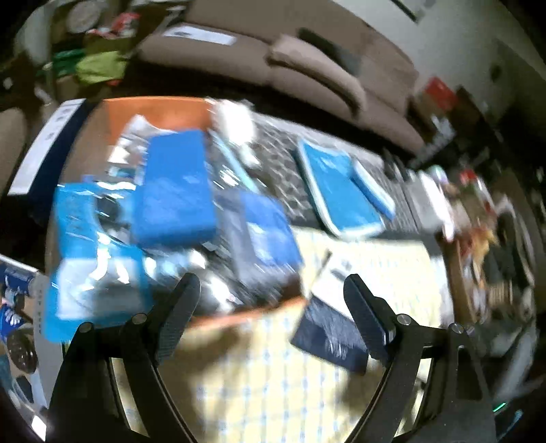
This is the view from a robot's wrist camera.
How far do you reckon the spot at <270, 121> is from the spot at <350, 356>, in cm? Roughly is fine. about 51 centimeters
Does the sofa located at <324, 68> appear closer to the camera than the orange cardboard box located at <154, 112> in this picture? no
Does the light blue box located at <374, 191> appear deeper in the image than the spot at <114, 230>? yes
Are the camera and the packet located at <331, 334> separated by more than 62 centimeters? no
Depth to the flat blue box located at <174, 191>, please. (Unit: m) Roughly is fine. about 0.18 meters
